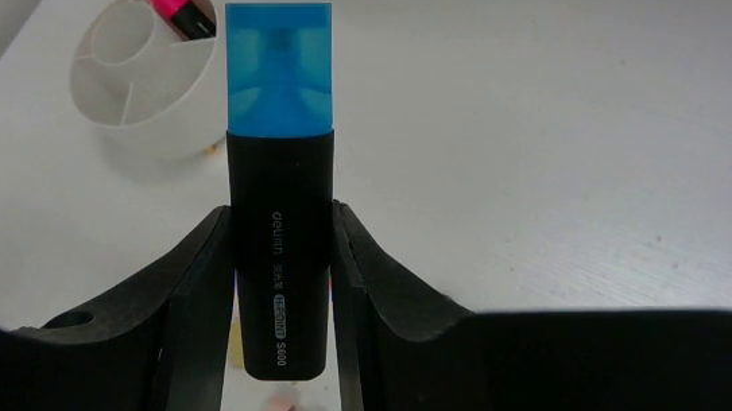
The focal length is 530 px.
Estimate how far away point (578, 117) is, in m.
0.40
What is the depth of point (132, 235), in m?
0.49
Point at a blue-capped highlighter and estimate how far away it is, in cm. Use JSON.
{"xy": [278, 43], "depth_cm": 12.7}
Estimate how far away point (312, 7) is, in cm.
12.6
